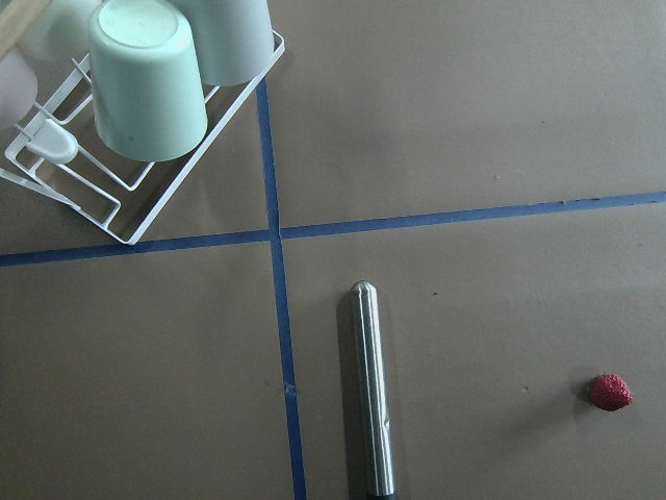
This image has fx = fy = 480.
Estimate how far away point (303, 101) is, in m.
0.438
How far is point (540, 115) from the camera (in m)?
0.452
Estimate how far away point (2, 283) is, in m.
0.405
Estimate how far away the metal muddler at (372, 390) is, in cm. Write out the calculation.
True size ≈ 2.2 cm
Edges: (360, 392), (386, 389)
Size in pixels = √((386 - 360)² + (392 - 389)²) = 26 px
Distance from the camera = focal length · true size / size in pixels = 480 · 2.2 / 26 = 40.6 cm
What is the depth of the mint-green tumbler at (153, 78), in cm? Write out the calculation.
True size ≈ 6.3 cm
Edges: (93, 83), (199, 75)
Size in pixels = √((199 - 93)² + (83 - 75)²) = 106 px
Distance from the camera = focal length · true size / size in pixels = 480 · 6.3 / 106 = 28.5 cm
